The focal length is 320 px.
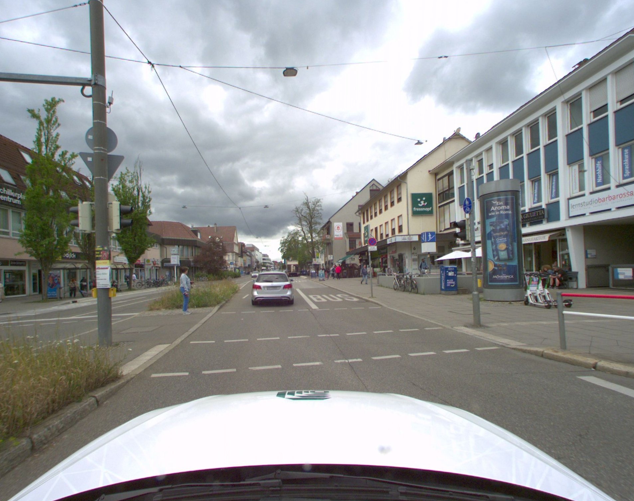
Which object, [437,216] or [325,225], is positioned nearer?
[437,216]

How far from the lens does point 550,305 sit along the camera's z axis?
11317 mm

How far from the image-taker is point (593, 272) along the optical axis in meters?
16.9

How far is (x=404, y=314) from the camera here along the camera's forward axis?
10456 mm

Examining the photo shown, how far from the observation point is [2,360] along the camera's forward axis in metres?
2.77

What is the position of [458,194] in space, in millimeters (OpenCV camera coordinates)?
(11331, -4439, 27062)

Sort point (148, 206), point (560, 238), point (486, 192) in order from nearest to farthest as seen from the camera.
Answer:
point (486, 192), point (560, 238), point (148, 206)

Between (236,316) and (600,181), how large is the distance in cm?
1718

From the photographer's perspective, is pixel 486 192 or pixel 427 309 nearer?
pixel 427 309

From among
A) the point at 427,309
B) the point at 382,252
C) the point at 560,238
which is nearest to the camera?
the point at 427,309

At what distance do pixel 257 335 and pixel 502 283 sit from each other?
10.5 m

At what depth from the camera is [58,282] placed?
2221 cm

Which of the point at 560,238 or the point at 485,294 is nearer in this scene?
the point at 485,294

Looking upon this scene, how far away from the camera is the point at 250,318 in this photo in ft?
32.1

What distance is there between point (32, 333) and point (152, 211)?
33.2m

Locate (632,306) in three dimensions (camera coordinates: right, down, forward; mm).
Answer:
(10229, 1822, 11030)

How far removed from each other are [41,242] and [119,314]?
13.7m

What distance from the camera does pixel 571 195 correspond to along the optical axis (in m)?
17.0

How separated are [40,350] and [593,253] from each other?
70.9ft

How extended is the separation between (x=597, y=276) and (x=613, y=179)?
494 centimetres

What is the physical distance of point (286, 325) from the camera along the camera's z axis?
27.4ft

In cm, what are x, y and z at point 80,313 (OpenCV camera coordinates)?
(-1029, 268, 1326)

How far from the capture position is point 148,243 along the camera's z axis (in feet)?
108
